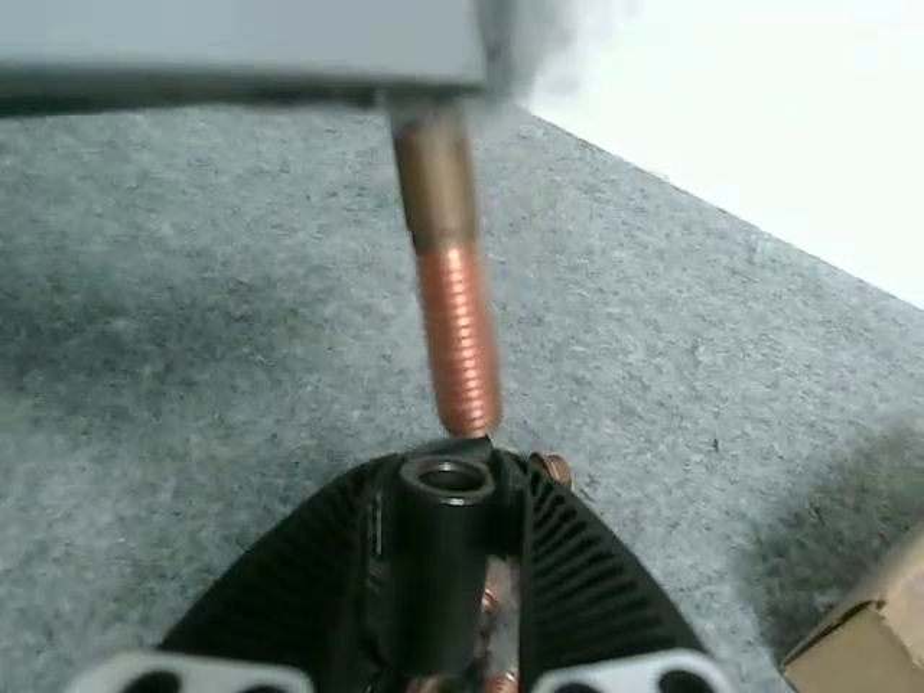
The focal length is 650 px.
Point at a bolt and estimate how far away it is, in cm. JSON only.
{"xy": [451, 332], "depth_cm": 9.4}
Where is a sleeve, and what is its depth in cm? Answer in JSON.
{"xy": [441, 556], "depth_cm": 10.6}
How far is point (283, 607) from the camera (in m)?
0.083
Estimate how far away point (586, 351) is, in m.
0.307
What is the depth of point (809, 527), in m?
0.258
